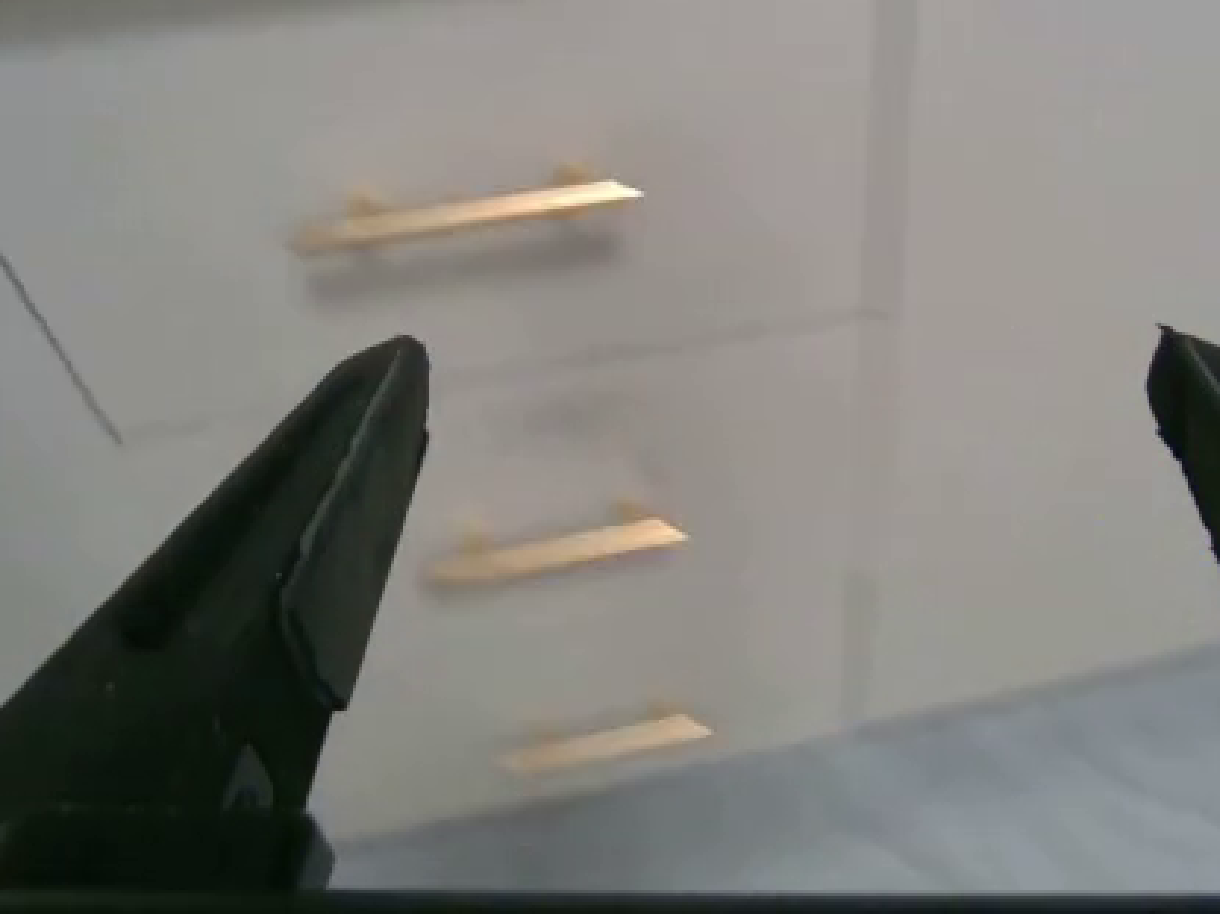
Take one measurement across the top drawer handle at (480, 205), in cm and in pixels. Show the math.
Real size ≈ 14.2 cm
Endpoints: (299, 234), (621, 183)
Apparent size = √((621 − 299)² + (234 − 183)²) = 326 px
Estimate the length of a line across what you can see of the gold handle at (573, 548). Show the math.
Real size ≈ 14.6 cm
Endpoints: (432, 567), (683, 535)
Apparent size = √((683 − 432)² + (567 − 535)²) = 253 px
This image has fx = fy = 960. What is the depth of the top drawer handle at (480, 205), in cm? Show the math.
Depth = focal length × real size ÷ apparent size = 960 × 14.2 ÷ 326 = 41.8 cm
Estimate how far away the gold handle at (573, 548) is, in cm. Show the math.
Depth = focal length × real size ÷ apparent size = 960 × 14.6 ÷ 253 = 55.4 cm
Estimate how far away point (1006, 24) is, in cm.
42.1
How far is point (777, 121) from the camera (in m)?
0.428
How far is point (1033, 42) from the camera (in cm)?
43.0
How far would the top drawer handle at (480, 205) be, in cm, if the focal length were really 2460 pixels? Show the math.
Depth = focal length × real size ÷ apparent size = 2460 × 14.2 ÷ 326 = 107.2 cm
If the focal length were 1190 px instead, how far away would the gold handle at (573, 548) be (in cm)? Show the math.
Depth = focal length × real size ÷ apparent size = 1190 × 14.6 ÷ 253 = 68.7 cm
